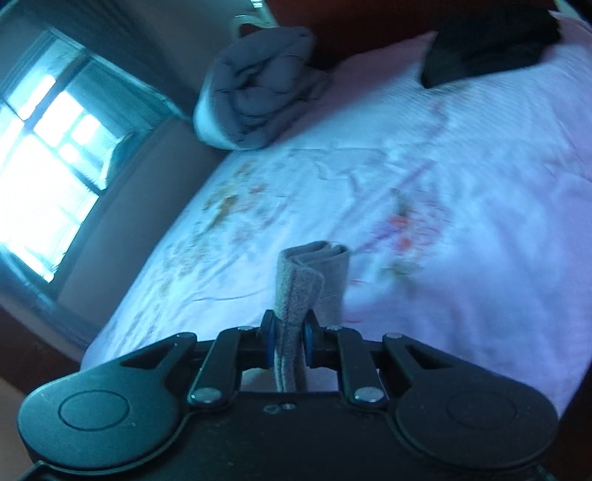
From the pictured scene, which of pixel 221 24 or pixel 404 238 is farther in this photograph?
pixel 221 24

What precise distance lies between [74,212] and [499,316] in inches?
90.30

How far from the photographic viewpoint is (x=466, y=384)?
0.053m

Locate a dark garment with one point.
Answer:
(488,48)

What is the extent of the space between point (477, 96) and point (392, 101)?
0.658 feet

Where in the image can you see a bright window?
(48, 155)

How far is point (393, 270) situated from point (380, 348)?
0.585 ft

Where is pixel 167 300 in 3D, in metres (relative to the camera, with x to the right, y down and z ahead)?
(-0.322, 0.130, 0.662)

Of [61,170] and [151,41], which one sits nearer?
[151,41]

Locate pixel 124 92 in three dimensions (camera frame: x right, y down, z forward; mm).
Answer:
(-1337, -1274, 1653)

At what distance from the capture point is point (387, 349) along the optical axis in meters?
0.081

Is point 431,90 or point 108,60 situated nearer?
point 431,90

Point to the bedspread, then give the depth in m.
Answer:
(463, 185), 0.242 m

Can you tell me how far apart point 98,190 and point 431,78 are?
6.288 feet

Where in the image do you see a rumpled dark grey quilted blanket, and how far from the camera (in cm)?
(259, 89), 77.0 cm

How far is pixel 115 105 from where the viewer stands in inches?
68.51

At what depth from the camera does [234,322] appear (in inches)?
14.80

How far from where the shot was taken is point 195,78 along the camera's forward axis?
1.434 meters

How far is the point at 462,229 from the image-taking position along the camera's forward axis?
21.6 centimetres

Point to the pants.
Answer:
(311, 281)

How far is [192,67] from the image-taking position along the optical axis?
140.0 cm

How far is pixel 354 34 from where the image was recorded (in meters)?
0.660
